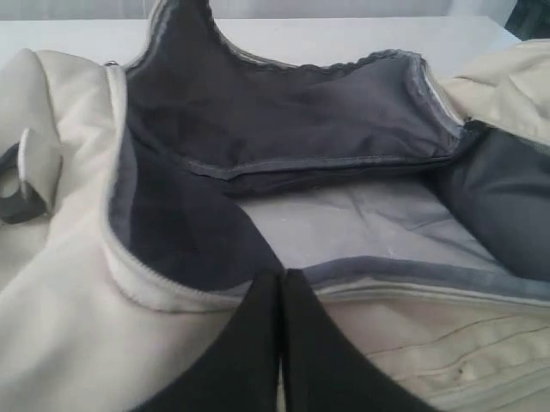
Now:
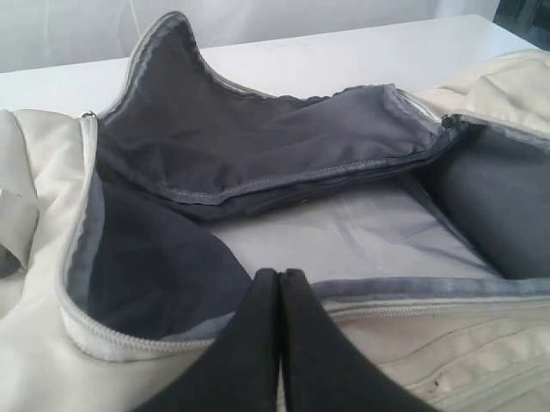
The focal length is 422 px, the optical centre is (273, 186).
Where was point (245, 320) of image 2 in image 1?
on the gripper
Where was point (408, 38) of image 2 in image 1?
[419, 34]
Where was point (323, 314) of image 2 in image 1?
on the gripper
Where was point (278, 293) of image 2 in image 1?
on the gripper
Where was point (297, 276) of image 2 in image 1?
on the gripper
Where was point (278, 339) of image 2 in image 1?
on the gripper
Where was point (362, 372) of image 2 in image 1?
on the gripper
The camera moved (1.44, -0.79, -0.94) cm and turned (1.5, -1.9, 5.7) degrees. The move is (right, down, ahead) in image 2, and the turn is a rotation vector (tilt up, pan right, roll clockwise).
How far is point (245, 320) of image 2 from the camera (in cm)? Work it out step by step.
Same point in image 1: it moves with the camera, so can't triangulate
Depth by eye ≈ 8.7 cm
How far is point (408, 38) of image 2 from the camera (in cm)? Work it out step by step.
Same point in image 1: (419, 34)
Lens distortion: small
Without the rotation = (419, 34) rotated by (-1.5, 1.9, -5.7) degrees = (418, 30)
Disparity in x = 418 - 408 = 10 px
Pixels from centre = 418 - 273 = 145 px
Depth = (focal length × move right - pixels from centre × move ahead) / disparity = (422 × 1.44 - 145 × (-0.94)) / 10 = (607.68 - (-136.3)) / 10 = 743.98 / 10 = 74.4 cm
